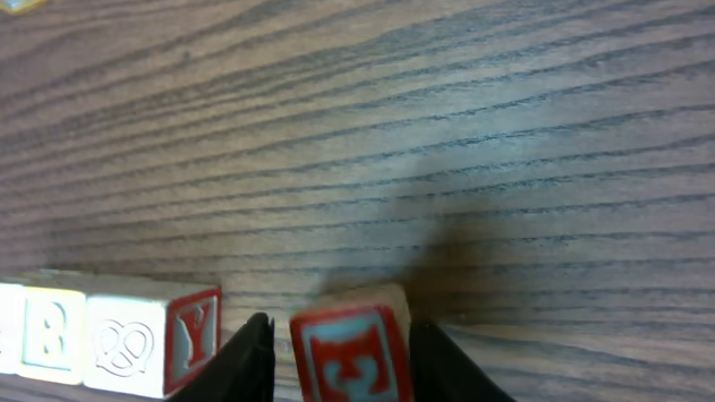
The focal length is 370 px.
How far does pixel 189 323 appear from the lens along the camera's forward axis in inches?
4.78

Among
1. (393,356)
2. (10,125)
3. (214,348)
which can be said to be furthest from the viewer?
(10,125)

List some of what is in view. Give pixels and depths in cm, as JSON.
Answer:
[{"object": "red-faced cube", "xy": [350, 336], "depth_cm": 8.4}]

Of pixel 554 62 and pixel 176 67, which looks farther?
pixel 176 67

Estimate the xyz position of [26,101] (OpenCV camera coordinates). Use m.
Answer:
(-0.155, -0.047, 0.168)

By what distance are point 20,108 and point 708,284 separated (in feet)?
0.897

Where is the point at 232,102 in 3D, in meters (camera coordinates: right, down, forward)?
(-0.049, -0.039, 0.143)

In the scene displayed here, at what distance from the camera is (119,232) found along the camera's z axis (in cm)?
15.2

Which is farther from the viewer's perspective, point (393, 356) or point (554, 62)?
point (554, 62)

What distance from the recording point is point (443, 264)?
0.122 metres

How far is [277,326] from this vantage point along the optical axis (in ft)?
0.439

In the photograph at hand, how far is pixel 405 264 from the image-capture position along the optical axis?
12.4 cm

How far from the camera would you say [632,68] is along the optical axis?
11.2 cm

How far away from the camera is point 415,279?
12.3 centimetres

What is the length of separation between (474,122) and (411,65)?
30 millimetres

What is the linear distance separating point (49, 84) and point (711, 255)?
259 millimetres

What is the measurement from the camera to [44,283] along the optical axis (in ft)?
0.423

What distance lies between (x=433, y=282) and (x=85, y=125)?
6.36 inches
